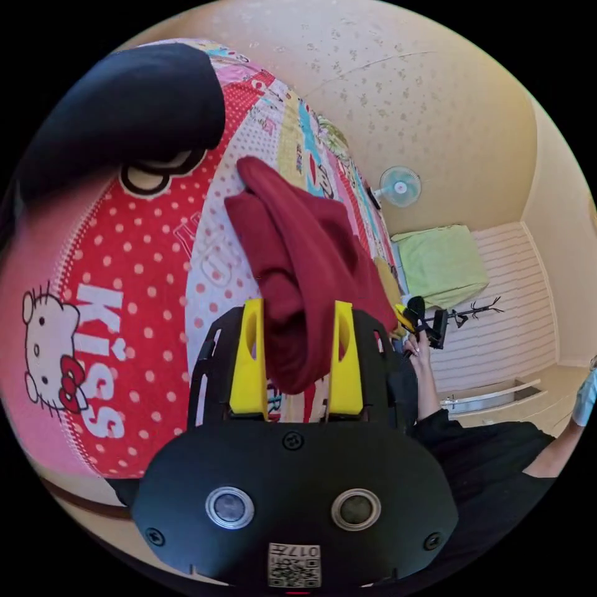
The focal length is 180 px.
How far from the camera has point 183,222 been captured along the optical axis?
14.1 cm

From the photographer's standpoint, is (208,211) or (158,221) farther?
(208,211)

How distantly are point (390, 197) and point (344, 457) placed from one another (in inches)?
71.24

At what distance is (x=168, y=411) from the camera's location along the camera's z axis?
0.318 ft

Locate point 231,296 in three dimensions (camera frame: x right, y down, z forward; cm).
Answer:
(-7.0, -0.8, 16.8)

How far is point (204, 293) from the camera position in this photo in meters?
0.148

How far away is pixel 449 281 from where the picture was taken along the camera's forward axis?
1.751 m

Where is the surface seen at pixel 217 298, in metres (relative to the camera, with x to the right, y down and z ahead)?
(-0.079, -0.006, 0.157)

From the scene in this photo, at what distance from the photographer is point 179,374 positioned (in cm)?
11.2

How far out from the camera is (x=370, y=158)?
1191mm

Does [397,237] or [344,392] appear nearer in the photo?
[344,392]

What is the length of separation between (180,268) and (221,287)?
0.044 meters

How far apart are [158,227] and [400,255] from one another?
259.4 cm

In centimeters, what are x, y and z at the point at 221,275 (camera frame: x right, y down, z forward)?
(-7.9, -2.9, 16.4)

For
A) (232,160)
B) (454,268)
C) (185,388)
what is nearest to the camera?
(185,388)

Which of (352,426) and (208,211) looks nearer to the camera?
(352,426)

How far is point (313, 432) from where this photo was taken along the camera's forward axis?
0.048 m

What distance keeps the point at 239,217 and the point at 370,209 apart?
49.36 inches

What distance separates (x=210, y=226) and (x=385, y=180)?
169.9 cm

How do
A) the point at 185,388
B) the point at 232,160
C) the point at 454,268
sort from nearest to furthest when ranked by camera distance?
the point at 185,388 → the point at 232,160 → the point at 454,268

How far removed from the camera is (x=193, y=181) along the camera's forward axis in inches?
6.12

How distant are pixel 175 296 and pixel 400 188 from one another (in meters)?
1.751

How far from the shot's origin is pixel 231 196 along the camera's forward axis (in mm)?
190
